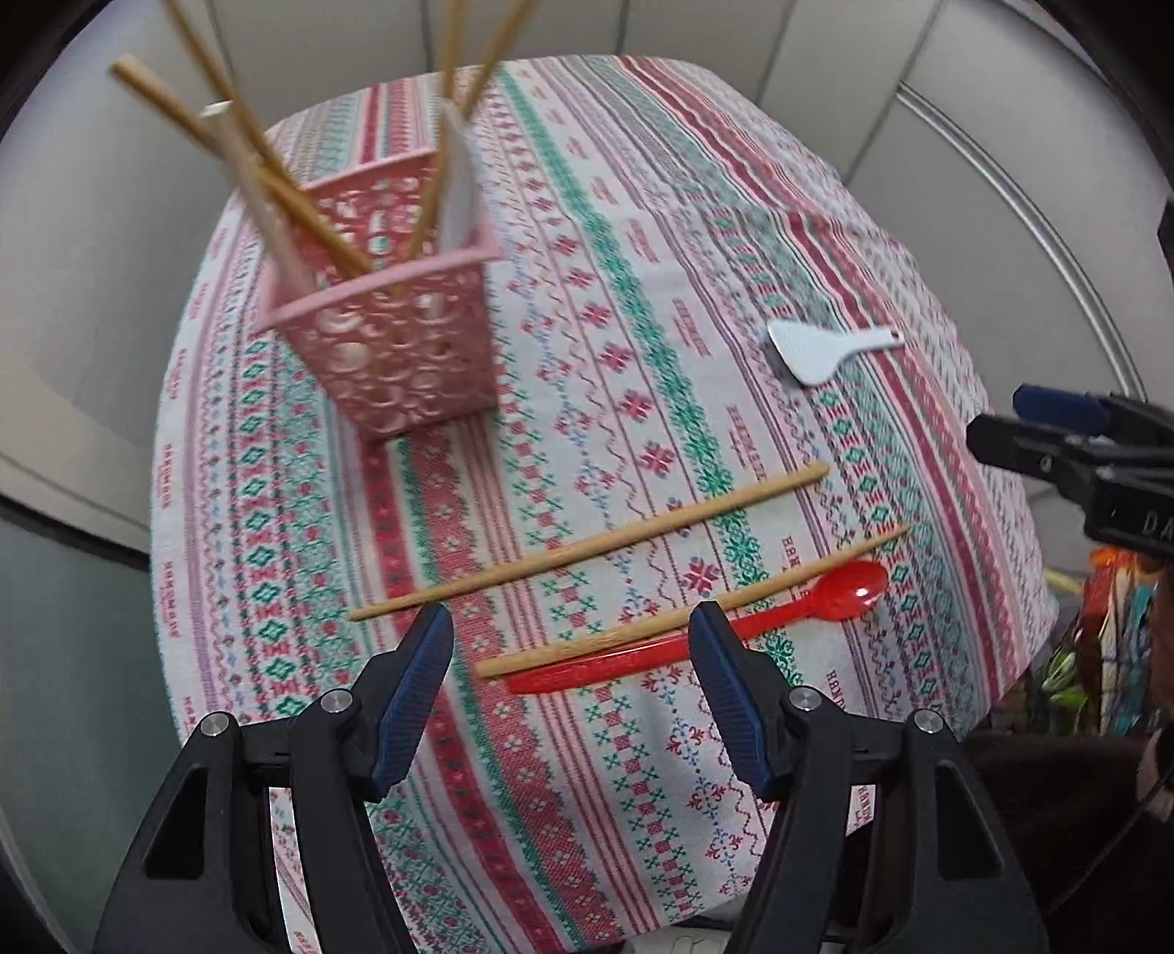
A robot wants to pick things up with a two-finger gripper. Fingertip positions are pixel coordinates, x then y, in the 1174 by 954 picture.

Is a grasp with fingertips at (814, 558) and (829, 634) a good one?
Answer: No

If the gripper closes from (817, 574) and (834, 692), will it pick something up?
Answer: No

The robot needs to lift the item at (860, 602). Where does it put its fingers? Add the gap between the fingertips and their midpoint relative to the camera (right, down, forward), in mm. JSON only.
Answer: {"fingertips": [[849, 536], [859, 642]], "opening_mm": 55, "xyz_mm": [141, 47, 192]}

